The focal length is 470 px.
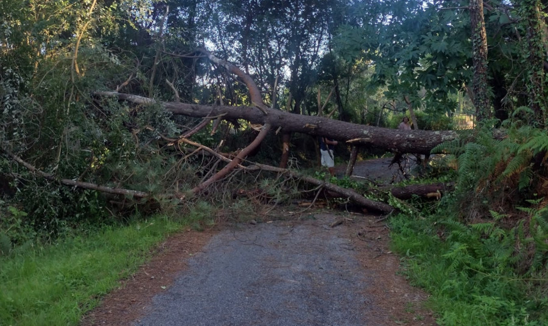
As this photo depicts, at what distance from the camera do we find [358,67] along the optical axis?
17.1 meters

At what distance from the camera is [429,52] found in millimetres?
8977

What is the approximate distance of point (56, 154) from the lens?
319 inches

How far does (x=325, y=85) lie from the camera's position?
1659cm

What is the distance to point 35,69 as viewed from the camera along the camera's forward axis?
845 cm

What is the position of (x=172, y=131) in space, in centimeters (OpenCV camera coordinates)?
(-213, -66, 970)

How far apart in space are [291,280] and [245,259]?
99 cm

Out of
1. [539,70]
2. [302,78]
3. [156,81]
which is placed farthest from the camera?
[302,78]

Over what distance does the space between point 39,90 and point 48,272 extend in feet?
13.3

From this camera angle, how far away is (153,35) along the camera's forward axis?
1213cm

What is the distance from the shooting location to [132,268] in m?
5.83

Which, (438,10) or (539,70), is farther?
(438,10)

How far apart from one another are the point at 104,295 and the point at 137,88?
8.30 meters

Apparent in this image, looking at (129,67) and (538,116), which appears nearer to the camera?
(538,116)

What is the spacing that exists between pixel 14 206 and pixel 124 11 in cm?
503

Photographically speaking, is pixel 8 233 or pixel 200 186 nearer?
pixel 8 233

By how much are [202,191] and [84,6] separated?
4686 mm

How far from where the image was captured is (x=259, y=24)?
14070mm

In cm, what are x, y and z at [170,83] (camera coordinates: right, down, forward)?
(-267, -205, 1195)

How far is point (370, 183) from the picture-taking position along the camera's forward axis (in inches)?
391

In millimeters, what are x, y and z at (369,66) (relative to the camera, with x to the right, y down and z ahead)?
(3548, -3604, 17328)

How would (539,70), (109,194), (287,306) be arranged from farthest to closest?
(109,194) > (539,70) > (287,306)

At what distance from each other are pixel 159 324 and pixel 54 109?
5.29m
